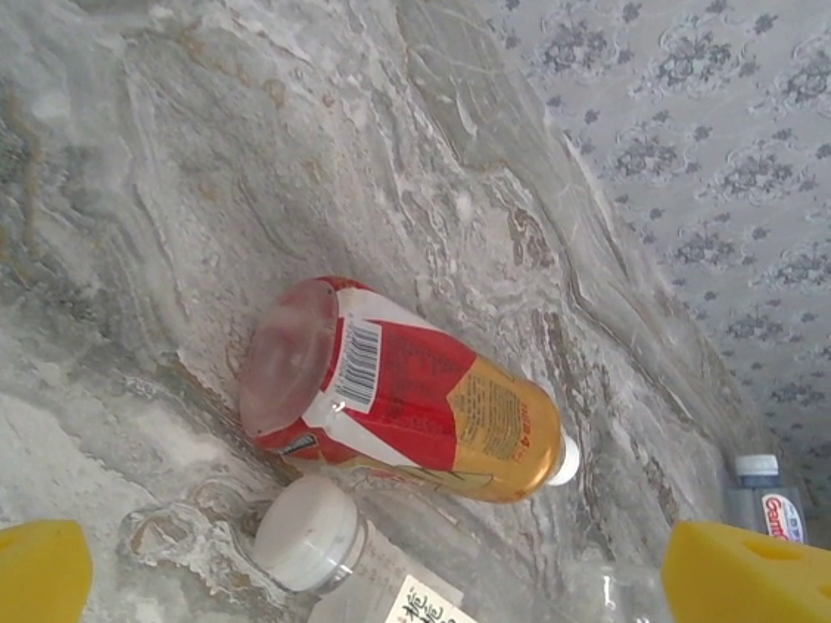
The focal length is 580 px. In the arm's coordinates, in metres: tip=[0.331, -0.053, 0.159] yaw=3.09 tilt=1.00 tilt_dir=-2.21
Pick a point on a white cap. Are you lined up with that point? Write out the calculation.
White cap: at (305, 535)
Going straight down, the gripper lands at: (101, 539)
Gap right in the picture ≈ 0.058 m
Gap up in the picture ≈ 0.002 m
Picture right, in the arm's axes = (cos(yaw), sin(yaw)) = (cos(3.09), sin(3.09)) = (-0.999, 0.052)
Picture up, in the arm's axes = (-sin(yaw), cos(yaw)) = (-0.052, -0.999)
Move = gap right * picture right + gap up * picture up = 0.058 * (-0.999, 0.052) + 0.002 * (-0.052, -0.999) = (-0.058, 0.001) m
New position = tip + move = (0.331, -0.053) + (-0.058, 0.001) = (0.273, -0.052) m
Length of the move = sqrt((-0.058)^2 + 0.001^2) = 0.058 m
Lined up (within 0.02 m)? 0.058 >= 0.02, so no
